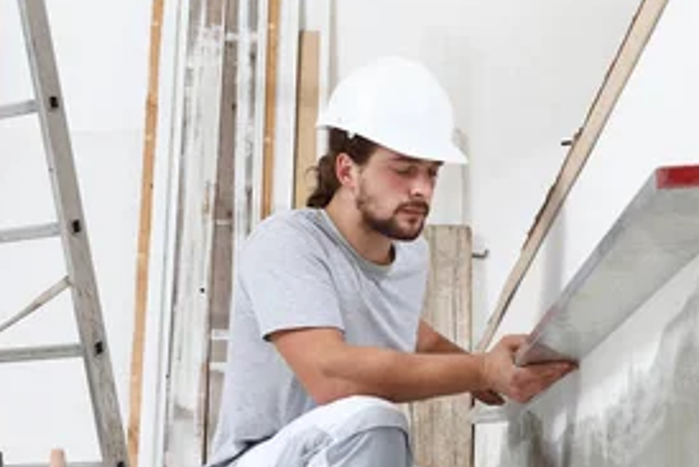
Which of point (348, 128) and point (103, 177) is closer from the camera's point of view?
point (348, 128)

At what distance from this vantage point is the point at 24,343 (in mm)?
5154

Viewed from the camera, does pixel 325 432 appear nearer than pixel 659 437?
No

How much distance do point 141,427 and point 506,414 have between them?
218 cm

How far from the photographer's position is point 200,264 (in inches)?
203

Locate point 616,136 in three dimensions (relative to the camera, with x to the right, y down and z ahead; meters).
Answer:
(0.41, -0.15, 2.00)

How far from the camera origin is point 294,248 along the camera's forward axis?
244 cm

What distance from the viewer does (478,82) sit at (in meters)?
5.47

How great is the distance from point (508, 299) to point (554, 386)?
0.64 meters

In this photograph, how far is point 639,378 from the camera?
179 centimetres

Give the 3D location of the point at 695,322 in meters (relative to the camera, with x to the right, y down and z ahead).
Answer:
(0.41, 0.10, 1.51)

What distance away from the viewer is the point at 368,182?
2.54 meters

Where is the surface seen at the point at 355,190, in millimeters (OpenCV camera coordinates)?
(13, -85, 2586)

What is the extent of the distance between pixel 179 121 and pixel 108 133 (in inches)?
12.2

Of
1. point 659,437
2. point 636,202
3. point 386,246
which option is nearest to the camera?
point 636,202

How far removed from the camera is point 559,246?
8.07 feet

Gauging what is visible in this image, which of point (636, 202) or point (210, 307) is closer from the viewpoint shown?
point (636, 202)

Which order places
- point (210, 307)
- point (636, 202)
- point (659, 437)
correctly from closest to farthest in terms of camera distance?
1. point (636, 202)
2. point (659, 437)
3. point (210, 307)

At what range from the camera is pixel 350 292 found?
2.56 m

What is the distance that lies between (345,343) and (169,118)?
313cm

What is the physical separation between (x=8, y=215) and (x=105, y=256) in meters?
0.45

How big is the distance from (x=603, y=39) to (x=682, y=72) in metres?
4.00

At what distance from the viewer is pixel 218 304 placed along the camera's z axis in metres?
5.10
